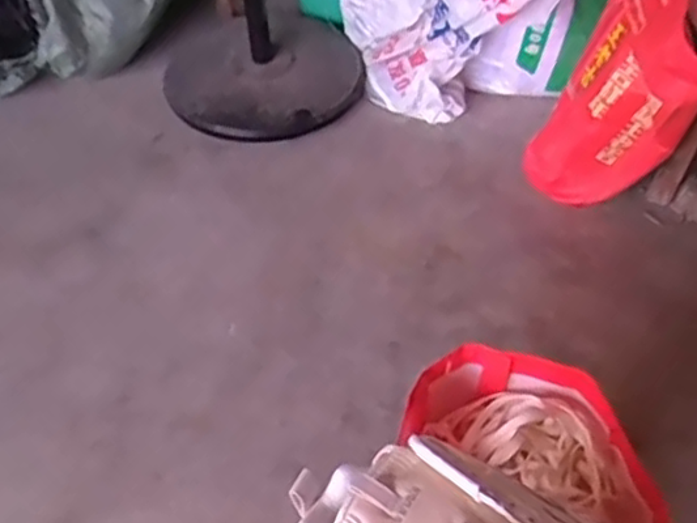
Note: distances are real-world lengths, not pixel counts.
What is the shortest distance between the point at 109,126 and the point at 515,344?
82.9 centimetres

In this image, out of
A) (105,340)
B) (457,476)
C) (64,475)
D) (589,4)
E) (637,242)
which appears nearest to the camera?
(457,476)

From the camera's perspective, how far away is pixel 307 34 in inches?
62.91

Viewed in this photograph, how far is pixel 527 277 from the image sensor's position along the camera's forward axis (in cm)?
135.5

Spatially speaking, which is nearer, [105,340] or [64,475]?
[64,475]

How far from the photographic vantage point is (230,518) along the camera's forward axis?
0.966m

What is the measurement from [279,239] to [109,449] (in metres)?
0.405

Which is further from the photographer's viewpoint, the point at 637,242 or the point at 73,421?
the point at 637,242

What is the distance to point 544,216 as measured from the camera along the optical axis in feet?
4.495

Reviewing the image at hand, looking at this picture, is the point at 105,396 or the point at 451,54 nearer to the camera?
the point at 105,396

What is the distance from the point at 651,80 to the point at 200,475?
825 mm

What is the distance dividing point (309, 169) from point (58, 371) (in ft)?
1.986

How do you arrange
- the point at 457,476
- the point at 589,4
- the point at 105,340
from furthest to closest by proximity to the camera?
1. the point at 589,4
2. the point at 105,340
3. the point at 457,476

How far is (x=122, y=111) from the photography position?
149.2 cm

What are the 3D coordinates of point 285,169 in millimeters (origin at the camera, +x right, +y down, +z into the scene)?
(-118, -173, 1485)

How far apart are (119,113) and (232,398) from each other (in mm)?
685

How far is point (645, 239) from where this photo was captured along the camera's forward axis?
1359 millimetres

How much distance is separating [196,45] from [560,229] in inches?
30.57

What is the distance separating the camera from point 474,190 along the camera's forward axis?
1335mm

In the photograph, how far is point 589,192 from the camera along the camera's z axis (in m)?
1.364

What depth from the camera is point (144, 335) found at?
1.110 metres

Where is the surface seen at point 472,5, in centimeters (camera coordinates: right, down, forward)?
(20.9, -42.9, 132.3)

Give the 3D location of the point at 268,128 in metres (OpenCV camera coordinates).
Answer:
(-0.146, -0.244, 1.453)
